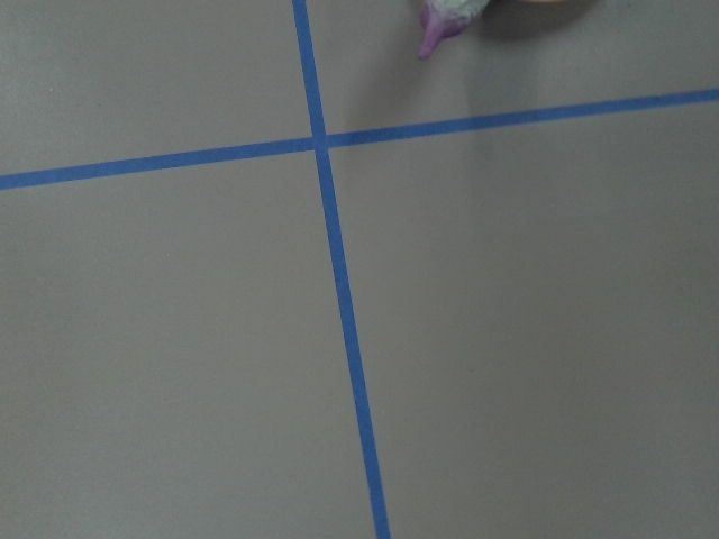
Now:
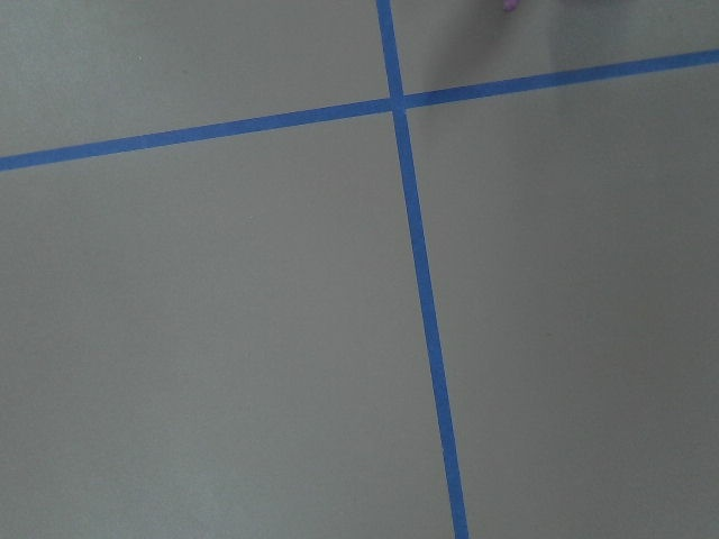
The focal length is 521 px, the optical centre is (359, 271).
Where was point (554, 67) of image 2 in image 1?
[471, 112]
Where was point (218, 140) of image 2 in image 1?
[133, 176]
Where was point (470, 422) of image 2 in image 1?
[394, 464]
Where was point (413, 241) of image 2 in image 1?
[336, 280]
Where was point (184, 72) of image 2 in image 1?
[99, 105]
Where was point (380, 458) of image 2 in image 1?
[302, 506]
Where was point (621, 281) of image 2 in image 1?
[538, 319]
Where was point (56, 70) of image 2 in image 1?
out of view
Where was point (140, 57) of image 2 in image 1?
[52, 88]
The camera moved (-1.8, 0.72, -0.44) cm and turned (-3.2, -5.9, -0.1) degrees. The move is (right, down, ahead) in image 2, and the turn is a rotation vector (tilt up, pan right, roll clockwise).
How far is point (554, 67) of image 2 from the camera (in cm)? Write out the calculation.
Same point in image 1: (471, 112)
Lens distortion: small
Without the rotation = (471, 112) rotated by (3.2, 5.9, 0.1) degrees = (532, 75)
Disparity in x = 532 − 554 = -22 px
Pixels from centre = 532 − 359 = 173 px
Depth = (focal length × move right − pixels from centre × move ahead) / disparity = (521 × (-1.8) − 173 × (-0.44)) / (-22) = (-937.8 − (-76.12)) / (-22) = -861.68 / (-22) = 39.2 cm
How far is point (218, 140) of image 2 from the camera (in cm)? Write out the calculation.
Same point in image 1: (133, 176)
Lens distortion: small
Without the rotation = (133, 176) rotated by (3.2, 5.9, 0.1) degrees = (192, 149)
Disparity in x = 192 − 218 = -26 px
Pixels from centre = 192 − 359 = -167 px
Depth = (focal length × move right − pixels from centre × move ahead) / disparity = (521 × (-1.8) − (-167) × (-0.44)) / (-26) = (-937.8 − 73.48) / (-26) = -1011.28 / (-26) = 38.9 cm
